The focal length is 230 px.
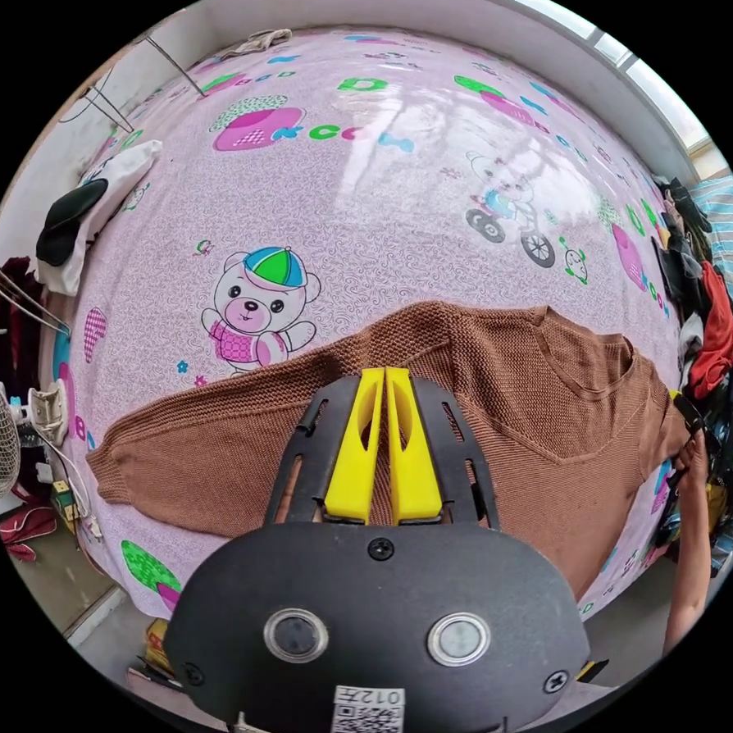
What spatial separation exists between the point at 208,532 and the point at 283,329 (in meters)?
0.25

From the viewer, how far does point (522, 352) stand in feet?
0.62

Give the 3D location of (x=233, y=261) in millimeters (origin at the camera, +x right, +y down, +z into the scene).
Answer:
(-134, -105, 195)

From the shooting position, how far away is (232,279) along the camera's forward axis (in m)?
0.19

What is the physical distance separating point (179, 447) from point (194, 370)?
8.2 cm

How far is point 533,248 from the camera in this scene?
0.681ft

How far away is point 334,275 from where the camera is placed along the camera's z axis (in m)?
0.20

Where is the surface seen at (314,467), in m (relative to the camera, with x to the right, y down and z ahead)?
(-0.018, 0.034, 0.071)

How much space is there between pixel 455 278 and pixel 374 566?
0.22 metres

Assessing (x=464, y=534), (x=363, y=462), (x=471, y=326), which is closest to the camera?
(x=464, y=534)

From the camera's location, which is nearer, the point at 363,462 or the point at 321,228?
the point at 363,462

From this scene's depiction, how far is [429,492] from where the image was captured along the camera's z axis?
0.209 ft

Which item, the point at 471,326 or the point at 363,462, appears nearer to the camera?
the point at 363,462

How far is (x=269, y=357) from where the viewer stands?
19.0 cm

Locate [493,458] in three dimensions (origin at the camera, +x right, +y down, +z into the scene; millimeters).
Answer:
(114, 82, 177)

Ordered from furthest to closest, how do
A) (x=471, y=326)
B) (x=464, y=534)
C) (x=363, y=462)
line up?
(x=471, y=326), (x=363, y=462), (x=464, y=534)

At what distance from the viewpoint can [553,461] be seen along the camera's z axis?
0.18 meters

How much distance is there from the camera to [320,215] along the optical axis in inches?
7.85

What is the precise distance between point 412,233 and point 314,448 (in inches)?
8.35

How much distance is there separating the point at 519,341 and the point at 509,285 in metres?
0.06

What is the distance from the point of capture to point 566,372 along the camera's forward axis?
18.9cm

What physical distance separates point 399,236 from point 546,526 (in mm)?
356

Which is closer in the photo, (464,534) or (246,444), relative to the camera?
(464,534)
